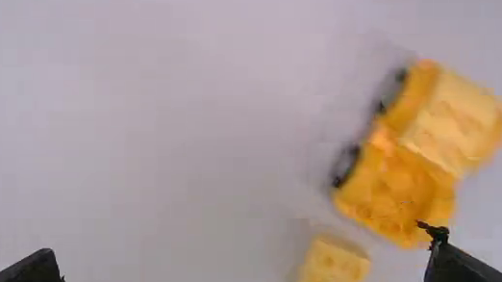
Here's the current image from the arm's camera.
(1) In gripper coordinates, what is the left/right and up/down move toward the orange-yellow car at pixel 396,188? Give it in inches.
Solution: Right 3.2 inches and down 1.7 inches
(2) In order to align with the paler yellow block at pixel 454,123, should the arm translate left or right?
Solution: Right
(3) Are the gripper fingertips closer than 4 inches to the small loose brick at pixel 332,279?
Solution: No
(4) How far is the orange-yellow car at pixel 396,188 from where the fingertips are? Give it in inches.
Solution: 5.2 inches
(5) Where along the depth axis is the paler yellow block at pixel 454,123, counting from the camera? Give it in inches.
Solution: 7.0 inches
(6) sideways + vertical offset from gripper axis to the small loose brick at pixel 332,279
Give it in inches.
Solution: Right 2.0 inches and down 3.7 inches
